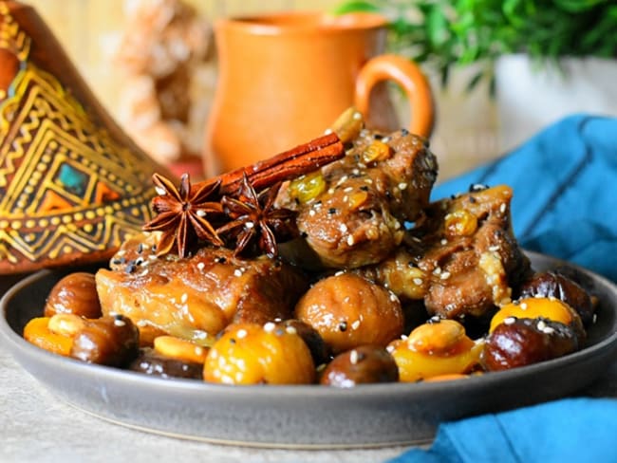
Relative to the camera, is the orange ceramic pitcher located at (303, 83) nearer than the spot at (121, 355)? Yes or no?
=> no
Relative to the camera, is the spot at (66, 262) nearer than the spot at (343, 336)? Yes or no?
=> no
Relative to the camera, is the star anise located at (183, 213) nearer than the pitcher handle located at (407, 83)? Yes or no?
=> yes
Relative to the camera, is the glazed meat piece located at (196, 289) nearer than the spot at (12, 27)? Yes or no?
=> yes
